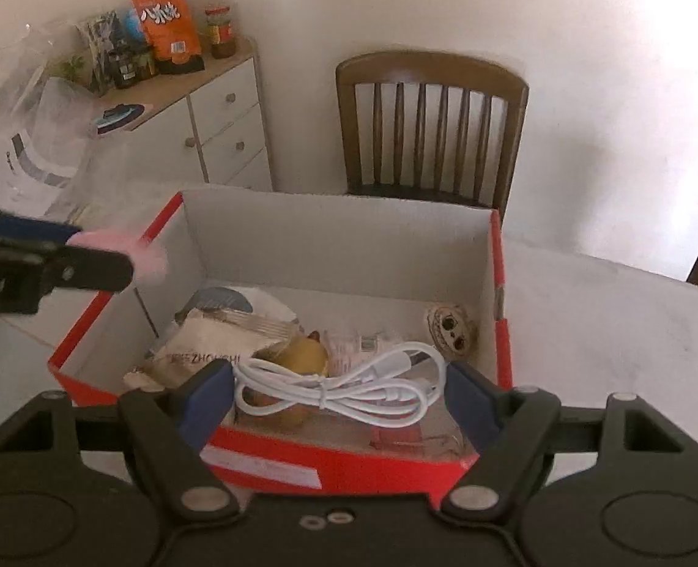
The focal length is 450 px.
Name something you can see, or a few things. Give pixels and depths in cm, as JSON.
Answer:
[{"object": "pale table", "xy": [626, 326], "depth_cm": 38.2}, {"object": "open red box", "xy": [498, 271], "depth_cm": 29.4}]

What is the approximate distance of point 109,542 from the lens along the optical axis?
0.045 meters

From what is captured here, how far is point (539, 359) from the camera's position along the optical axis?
366mm

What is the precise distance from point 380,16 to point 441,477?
1022 mm

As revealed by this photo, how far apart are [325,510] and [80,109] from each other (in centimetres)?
73.3

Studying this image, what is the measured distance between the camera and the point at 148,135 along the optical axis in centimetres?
80.1

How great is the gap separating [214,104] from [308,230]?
29.62 inches

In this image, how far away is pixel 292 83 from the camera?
1131mm

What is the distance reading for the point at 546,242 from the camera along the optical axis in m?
1.188

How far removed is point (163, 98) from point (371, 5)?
0.522m

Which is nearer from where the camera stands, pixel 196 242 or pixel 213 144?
pixel 196 242

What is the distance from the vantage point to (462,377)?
0.121 m

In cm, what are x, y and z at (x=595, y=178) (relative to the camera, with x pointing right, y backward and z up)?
(62.5, -101.2, 25.9)

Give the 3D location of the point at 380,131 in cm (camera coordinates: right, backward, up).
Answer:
(8.1, -110.7, 38.2)

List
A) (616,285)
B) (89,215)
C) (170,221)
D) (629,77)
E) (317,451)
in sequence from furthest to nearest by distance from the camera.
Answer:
(629,77) → (89,215) → (616,285) → (170,221) → (317,451)

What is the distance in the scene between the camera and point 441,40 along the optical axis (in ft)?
3.047

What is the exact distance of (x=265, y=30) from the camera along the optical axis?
1046 millimetres

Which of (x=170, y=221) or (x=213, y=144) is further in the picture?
(x=213, y=144)
